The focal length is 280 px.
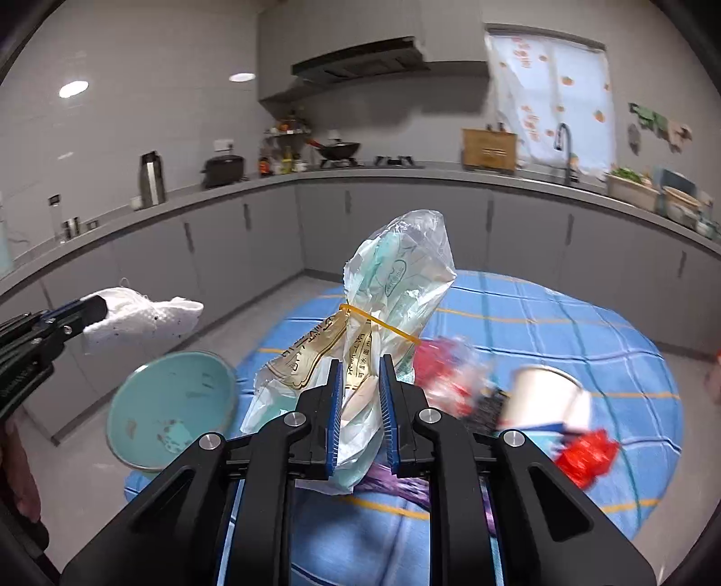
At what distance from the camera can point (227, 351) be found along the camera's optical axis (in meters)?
1.319

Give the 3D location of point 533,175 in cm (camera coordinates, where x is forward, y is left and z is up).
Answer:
(142.0, -115.3, 78.4)

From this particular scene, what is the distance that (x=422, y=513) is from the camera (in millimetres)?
162

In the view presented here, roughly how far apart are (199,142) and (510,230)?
2.068 metres

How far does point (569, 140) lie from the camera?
1.125 m

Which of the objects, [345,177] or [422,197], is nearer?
[422,197]

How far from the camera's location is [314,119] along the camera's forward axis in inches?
80.41

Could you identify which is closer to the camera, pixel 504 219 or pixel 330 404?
pixel 330 404

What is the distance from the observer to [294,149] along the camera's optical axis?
218.2cm

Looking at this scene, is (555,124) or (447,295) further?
(555,124)

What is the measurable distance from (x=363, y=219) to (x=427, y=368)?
1474 mm

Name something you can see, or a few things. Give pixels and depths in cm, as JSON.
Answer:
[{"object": "blue checked table", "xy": [563, 329], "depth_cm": 34.8}, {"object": "paper cup", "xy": [545, 397], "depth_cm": 17.3}, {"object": "teal bin", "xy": [171, 406], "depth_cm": 37.8}]

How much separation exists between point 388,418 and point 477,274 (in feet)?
1.727

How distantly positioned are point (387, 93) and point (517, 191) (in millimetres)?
1273

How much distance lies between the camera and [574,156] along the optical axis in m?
1.240

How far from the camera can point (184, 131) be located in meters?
1.405

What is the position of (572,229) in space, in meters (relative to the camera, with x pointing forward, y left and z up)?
(1.036, -1.061, 0.326)

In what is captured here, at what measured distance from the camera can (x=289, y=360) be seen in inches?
5.29
